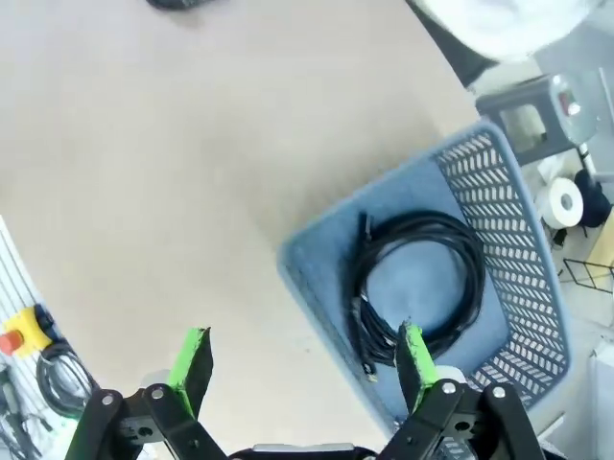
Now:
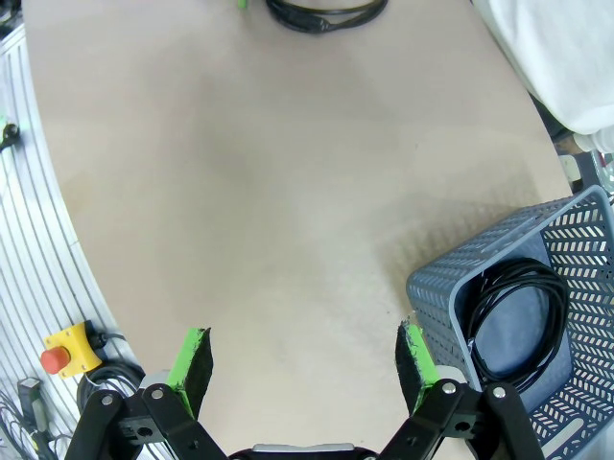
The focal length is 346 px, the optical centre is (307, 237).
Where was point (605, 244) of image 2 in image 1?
[511, 190]
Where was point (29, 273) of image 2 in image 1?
out of view
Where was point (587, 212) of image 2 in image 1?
[485, 153]
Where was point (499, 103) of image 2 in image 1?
[389, 47]
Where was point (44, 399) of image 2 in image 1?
[13, 382]
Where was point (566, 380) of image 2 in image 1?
[502, 345]
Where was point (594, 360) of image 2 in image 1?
[528, 324]
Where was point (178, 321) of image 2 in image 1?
[85, 295]
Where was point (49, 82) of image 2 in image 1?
out of view
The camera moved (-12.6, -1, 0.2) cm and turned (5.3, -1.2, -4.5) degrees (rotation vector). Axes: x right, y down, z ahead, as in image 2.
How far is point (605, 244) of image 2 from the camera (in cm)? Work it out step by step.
Same point in image 1: (511, 190)
Lens distortion: too large to triangulate
Depth by eye ≈ 27.1 cm
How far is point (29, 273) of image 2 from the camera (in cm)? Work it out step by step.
Same point in image 1: out of view, so can't triangulate
Depth by eye ≈ 46.7 cm
